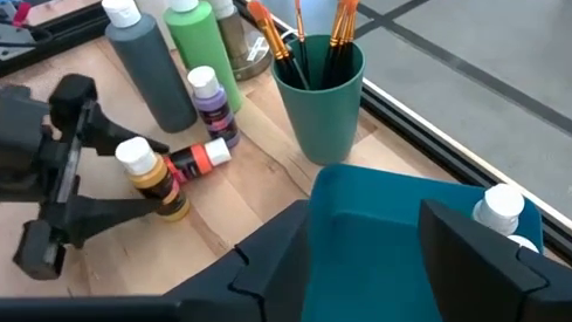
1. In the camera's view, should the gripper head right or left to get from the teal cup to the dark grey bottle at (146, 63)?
left
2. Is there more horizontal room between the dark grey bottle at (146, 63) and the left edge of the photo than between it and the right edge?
no
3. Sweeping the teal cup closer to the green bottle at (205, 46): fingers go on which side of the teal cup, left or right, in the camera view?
right
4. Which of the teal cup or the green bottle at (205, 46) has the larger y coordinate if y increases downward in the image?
the teal cup
